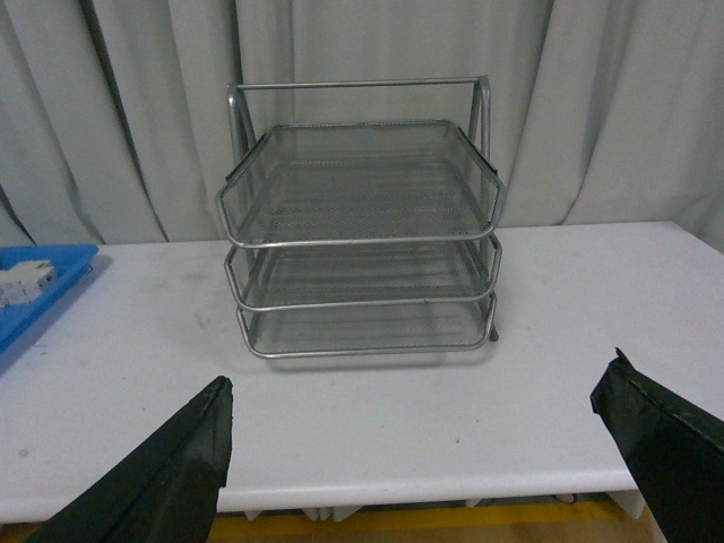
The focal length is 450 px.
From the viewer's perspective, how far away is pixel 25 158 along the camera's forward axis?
0.67m

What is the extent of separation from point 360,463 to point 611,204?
23.64 inches

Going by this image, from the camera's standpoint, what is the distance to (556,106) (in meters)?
0.64

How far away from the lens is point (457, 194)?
633 millimetres

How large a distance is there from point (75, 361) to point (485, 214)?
483mm

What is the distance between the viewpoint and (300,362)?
1.623 feet

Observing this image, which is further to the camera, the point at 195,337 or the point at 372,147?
the point at 372,147

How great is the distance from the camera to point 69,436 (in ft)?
1.37

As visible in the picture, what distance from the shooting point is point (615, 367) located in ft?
0.31

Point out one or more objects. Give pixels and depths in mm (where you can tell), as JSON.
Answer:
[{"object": "tray", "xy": [45, 301], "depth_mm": 591}, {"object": "white component", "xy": [22, 282], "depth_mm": 601}, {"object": "table", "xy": [373, 407], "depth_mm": 437}, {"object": "rack", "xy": [362, 180]}]

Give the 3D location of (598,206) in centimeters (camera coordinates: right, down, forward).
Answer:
(38.6, -11.5, 73.1)

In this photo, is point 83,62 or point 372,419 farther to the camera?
point 83,62

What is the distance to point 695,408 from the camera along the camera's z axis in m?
0.08

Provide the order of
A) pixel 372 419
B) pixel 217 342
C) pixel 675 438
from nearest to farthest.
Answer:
pixel 675 438
pixel 372 419
pixel 217 342

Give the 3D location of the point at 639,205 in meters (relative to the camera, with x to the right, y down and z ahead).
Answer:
(0.453, -0.117, 0.729)

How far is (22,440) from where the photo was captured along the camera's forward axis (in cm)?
41.5

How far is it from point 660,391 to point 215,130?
26.01 inches

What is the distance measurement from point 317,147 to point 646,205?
1.771ft
